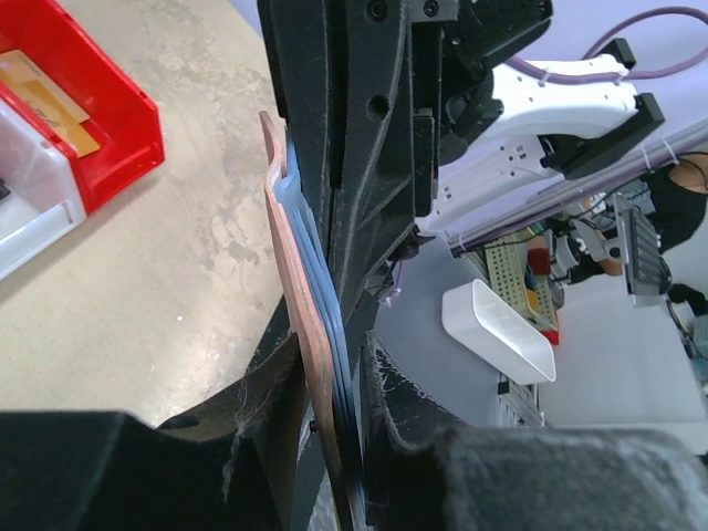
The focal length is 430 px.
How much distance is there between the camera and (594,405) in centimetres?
271.1

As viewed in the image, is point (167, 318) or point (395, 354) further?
point (395, 354)

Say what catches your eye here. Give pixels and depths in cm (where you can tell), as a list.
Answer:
- red bin (111, 133): 47.5 cm
- holder (301, 332)

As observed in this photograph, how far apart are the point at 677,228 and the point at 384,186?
180.4cm

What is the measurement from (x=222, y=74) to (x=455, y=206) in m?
0.405

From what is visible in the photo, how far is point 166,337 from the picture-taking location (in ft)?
1.463

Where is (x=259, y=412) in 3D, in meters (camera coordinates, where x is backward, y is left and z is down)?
(-0.078, 0.018, 0.026)

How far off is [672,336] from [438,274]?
2.572m

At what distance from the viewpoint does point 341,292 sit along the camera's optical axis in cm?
15.3

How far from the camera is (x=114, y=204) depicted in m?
0.455

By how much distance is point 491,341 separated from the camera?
33.26 inches

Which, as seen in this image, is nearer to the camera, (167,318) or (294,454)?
(294,454)

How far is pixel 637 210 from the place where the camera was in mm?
789

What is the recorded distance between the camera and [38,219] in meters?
0.357

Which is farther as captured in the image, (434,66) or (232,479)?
(434,66)

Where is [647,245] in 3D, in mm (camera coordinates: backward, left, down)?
(-822, -556, -47)

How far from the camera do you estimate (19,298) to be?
14.30 inches

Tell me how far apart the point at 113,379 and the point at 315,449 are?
250 millimetres
